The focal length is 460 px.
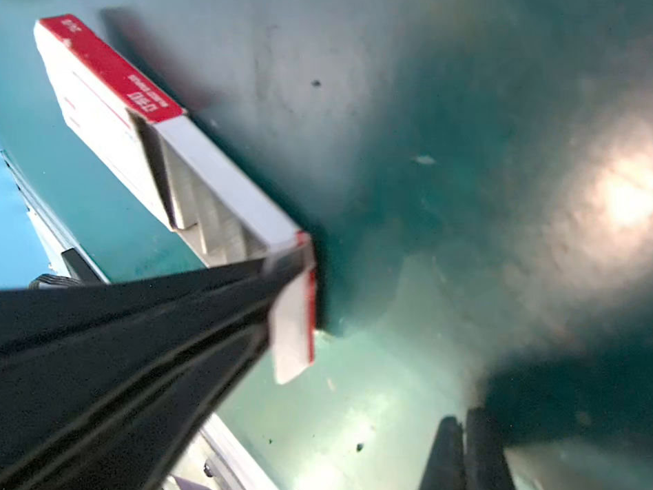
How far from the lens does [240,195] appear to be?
124 millimetres

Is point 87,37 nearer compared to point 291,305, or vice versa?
point 291,305

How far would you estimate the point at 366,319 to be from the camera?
0.373 feet

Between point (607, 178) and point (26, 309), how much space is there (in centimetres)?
8.4

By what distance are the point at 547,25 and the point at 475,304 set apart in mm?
47

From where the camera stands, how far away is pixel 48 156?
1.282 ft

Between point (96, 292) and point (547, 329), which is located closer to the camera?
point (547, 329)

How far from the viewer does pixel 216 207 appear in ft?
0.43

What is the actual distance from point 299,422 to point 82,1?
0.517ft

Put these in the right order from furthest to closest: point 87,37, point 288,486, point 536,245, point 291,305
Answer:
point 288,486, point 87,37, point 291,305, point 536,245

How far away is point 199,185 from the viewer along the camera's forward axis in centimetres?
13.4

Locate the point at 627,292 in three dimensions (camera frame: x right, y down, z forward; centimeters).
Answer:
(3.9, 0.6, 5.3)

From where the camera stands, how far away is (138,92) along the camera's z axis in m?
0.15

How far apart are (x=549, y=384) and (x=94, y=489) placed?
0.258ft

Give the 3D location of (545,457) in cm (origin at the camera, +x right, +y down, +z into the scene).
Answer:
(4.0, 3.6, 8.2)

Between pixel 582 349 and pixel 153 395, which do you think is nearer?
pixel 582 349

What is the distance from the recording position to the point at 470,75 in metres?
0.06

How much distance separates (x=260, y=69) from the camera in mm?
104

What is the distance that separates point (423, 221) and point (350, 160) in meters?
0.02

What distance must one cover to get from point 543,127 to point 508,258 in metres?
0.02

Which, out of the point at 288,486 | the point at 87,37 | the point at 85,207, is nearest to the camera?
the point at 87,37

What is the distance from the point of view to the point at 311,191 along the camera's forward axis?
109 mm

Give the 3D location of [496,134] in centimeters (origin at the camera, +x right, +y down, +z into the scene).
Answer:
(2.3, -1.4, 6.0)
